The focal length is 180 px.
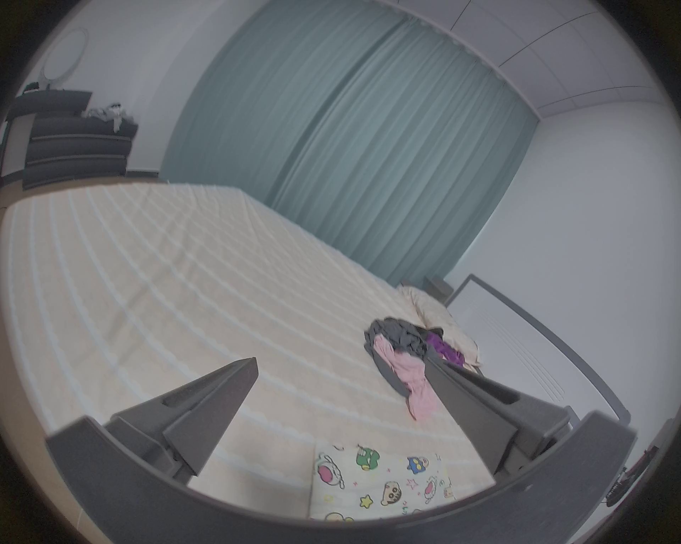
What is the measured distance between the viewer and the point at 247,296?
44.2cm

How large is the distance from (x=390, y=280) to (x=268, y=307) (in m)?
1.477

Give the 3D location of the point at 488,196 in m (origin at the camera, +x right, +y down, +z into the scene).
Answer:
(1.421, -0.724, 1.377)

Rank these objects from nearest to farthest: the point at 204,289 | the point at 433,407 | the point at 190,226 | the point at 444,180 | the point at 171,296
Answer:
the point at 171,296 < the point at 204,289 < the point at 433,407 < the point at 190,226 < the point at 444,180

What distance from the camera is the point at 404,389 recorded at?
1.452ft

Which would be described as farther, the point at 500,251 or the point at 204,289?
the point at 500,251

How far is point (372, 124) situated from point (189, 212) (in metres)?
1.472

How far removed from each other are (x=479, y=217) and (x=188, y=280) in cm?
208.4

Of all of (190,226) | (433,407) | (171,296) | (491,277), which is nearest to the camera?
(171,296)

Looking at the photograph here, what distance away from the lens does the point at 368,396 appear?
1.258 ft

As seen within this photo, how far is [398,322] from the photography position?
67.6cm

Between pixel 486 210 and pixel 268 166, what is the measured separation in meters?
2.051

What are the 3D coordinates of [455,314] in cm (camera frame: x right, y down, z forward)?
(90.5, 32.7, 127.6)

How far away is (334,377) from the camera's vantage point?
0.386 meters

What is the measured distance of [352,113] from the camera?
122.5 centimetres

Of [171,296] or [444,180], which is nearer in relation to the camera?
[171,296]

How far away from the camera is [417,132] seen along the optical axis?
124.4 cm

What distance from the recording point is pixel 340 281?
0.878m

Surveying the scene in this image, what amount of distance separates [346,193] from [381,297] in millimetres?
946

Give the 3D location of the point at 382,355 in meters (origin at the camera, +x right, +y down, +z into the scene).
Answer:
(0.128, 0.249, 0.517)

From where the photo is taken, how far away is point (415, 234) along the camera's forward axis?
155.3 cm

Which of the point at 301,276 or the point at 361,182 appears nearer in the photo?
the point at 301,276

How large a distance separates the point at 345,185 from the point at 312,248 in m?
0.734
